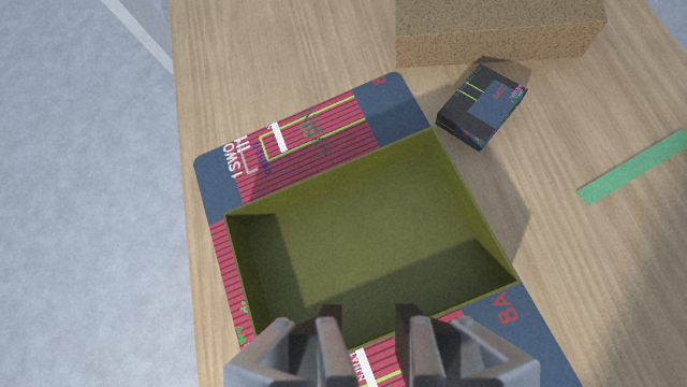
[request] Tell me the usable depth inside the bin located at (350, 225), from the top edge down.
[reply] approx. 5.6 centimetres
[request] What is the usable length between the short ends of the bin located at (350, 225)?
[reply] approx. 26.2 centimetres
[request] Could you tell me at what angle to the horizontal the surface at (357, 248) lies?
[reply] approx. 0 deg
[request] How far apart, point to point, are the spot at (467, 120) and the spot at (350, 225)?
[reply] approx. 19.6 centimetres
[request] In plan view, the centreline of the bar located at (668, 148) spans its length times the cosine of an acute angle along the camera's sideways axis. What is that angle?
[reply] approx. 29 deg
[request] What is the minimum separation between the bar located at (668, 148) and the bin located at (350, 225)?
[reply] approx. 13.0 centimetres
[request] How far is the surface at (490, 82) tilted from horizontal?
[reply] approx. 0 deg
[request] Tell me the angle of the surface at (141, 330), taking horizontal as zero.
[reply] approx. 0 deg
